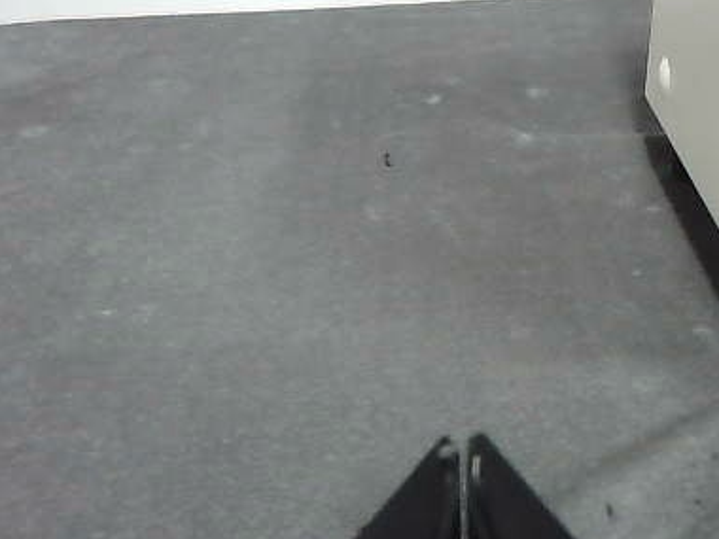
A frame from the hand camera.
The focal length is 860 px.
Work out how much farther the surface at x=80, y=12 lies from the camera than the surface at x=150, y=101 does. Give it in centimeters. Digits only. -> 14.7
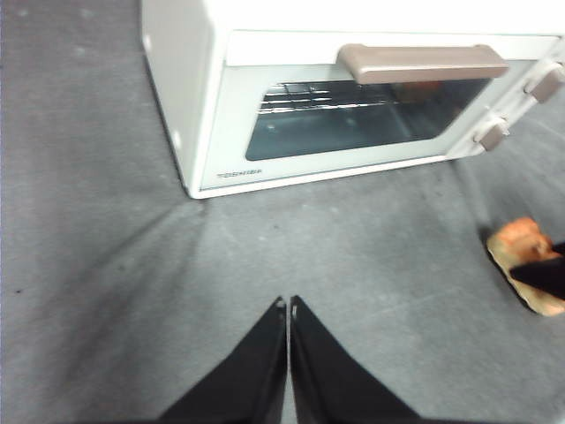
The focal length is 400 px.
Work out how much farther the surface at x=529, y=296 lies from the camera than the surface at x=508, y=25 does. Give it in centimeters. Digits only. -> 11.6
